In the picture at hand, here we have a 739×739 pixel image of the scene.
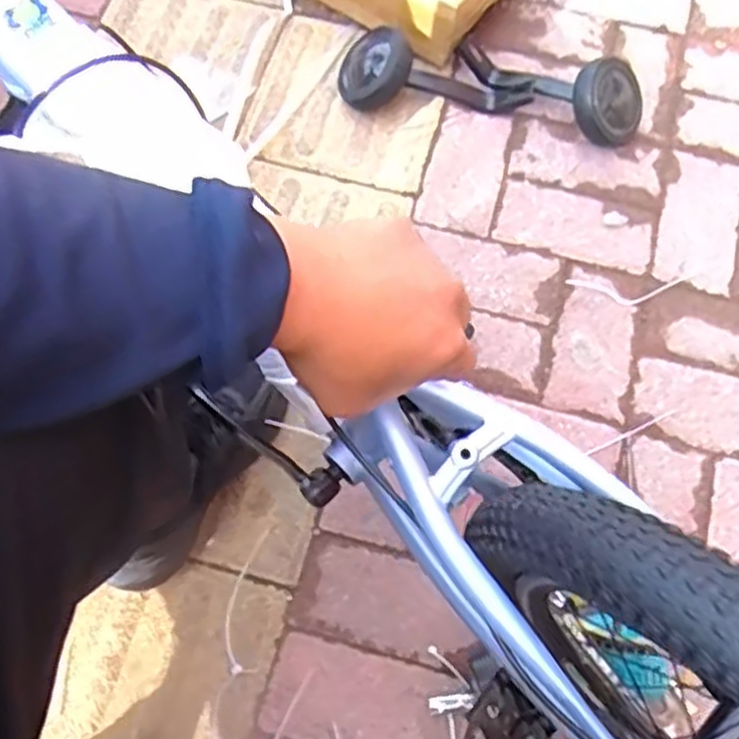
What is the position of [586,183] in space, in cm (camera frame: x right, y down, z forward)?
(28.6, -24.5, 101.5)

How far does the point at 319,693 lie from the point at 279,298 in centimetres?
54.5

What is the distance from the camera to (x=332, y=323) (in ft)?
1.172

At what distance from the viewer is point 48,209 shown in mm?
292

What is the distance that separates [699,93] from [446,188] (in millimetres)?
395

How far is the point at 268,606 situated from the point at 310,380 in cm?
47.1

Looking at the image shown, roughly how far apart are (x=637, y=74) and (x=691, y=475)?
577 mm

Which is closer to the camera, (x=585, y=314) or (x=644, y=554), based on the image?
(x=644, y=554)

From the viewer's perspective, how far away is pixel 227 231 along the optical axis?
328mm

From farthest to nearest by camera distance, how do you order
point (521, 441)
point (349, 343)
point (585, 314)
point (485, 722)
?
point (585, 314), point (485, 722), point (521, 441), point (349, 343)

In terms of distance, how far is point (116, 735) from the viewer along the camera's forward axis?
73.7 cm

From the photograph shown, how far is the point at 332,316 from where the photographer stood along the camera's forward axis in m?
0.356

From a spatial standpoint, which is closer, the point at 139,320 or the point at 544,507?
the point at 139,320

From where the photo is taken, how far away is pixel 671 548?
0.372m

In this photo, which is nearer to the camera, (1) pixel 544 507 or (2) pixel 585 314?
(1) pixel 544 507

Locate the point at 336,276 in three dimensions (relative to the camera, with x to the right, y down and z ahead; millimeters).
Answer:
(-15, -43, 358)

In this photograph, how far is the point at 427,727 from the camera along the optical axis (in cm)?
74.8

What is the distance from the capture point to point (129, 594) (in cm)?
78.6

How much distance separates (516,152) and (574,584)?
75.2 centimetres

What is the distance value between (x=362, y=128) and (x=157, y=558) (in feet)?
2.030

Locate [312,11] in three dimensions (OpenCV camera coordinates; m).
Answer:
(-0.086, -0.540, 1.163)

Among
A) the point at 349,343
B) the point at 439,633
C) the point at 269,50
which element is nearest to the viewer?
the point at 349,343

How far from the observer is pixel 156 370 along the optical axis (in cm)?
32.0
